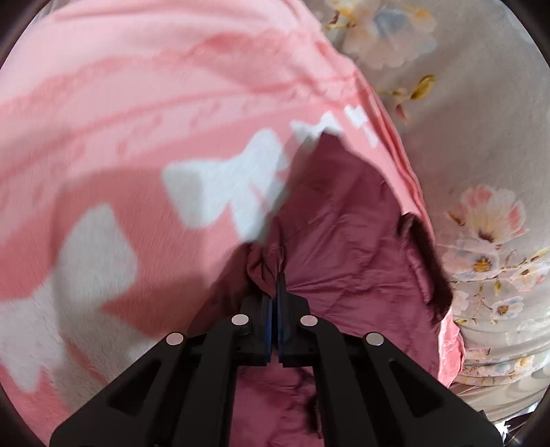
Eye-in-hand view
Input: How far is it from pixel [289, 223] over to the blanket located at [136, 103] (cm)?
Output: 14.1 cm
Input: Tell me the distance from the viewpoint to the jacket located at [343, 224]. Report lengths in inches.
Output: 6.8 in
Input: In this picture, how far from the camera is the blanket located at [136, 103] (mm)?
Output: 108 mm
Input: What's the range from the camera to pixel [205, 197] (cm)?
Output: 12.3 cm
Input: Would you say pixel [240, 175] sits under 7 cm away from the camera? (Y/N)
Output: N
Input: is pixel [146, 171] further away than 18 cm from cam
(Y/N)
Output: N
